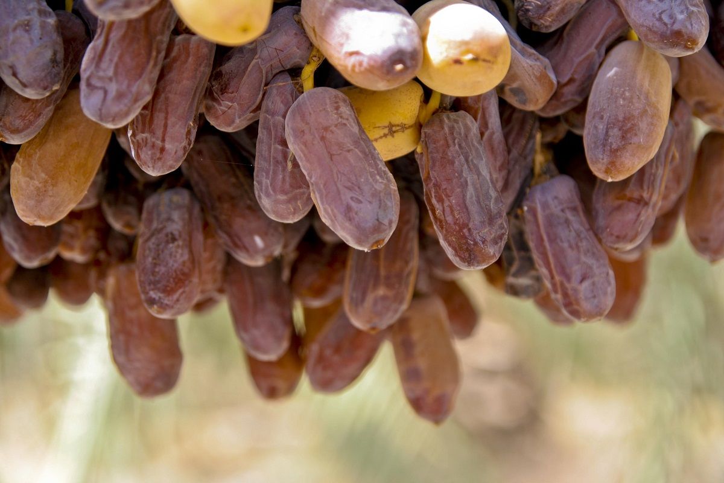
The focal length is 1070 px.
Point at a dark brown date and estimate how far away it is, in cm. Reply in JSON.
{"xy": [462, 191], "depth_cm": 25.6}
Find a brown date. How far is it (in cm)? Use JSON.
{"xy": [343, 168], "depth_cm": 24.0}
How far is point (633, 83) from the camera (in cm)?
26.6
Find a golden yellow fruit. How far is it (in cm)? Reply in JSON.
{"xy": [388, 116], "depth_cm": 26.1}
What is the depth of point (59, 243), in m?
0.33
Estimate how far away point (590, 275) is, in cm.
28.1
